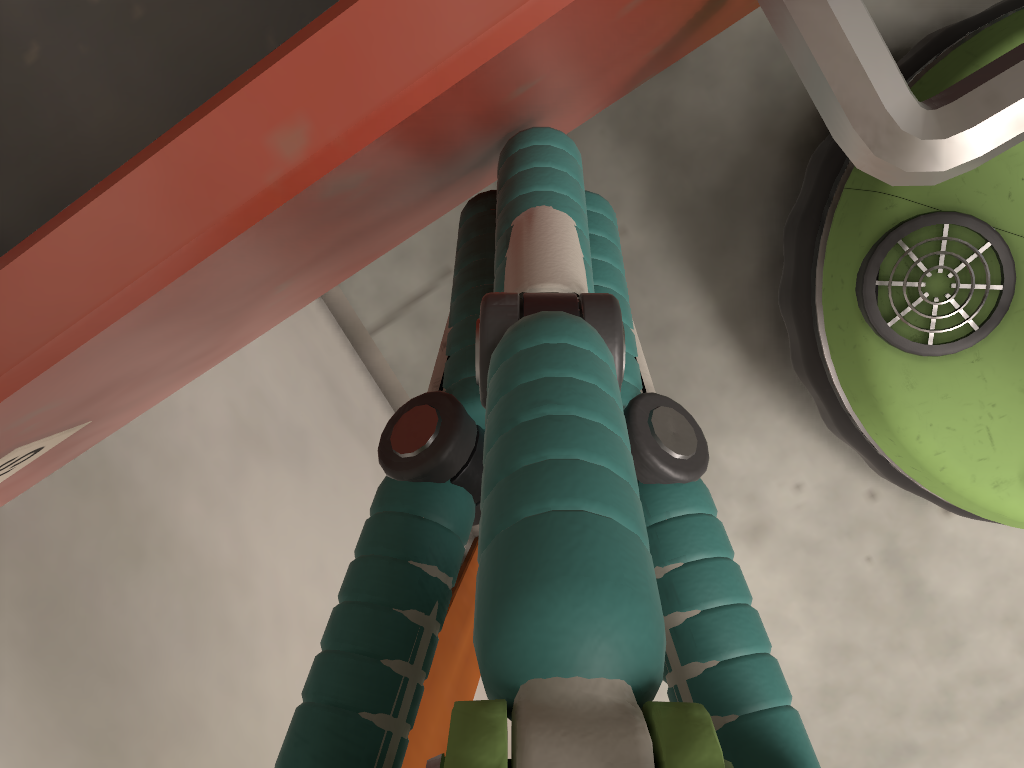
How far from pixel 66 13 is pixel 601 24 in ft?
0.436

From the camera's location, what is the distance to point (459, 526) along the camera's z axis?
0.101m

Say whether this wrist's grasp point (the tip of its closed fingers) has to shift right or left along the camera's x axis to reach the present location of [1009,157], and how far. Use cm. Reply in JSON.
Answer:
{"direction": "right", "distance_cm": 44.9}

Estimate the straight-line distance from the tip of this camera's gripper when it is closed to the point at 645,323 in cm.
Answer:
90.6

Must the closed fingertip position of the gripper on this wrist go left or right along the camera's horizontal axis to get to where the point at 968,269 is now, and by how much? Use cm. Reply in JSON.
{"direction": "right", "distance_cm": 42.2}

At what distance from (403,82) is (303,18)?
95 mm

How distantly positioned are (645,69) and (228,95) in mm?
85

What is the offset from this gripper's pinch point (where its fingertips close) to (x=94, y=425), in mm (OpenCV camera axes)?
(-91, 33, 32)

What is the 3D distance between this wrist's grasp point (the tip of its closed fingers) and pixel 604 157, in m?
0.901

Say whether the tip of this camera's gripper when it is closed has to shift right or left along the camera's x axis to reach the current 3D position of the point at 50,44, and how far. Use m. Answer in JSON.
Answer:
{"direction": "left", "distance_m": 0.105}

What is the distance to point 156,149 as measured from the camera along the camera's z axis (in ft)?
0.287

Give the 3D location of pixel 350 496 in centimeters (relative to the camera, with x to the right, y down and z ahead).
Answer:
(-17.6, 12.3, 84.7)

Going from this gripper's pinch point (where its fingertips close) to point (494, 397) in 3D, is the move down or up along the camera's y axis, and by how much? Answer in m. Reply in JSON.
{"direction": "down", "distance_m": 0.026}

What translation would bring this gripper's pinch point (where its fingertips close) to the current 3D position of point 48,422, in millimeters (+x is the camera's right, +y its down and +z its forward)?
(-82, 31, 0)

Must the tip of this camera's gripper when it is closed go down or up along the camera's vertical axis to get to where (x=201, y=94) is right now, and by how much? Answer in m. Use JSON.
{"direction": "up", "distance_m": 0.037}

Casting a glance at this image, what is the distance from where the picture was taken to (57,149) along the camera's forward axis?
0.566 ft

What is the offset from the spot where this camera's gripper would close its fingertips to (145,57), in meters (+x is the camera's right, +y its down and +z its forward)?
(-0.083, -0.045, 0.037)

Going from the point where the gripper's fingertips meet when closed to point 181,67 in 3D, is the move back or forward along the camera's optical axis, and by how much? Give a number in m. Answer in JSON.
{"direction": "forward", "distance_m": 0.037}

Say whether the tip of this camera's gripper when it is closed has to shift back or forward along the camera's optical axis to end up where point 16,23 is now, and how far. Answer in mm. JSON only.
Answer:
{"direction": "forward", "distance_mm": 40}

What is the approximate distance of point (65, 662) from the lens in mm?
446
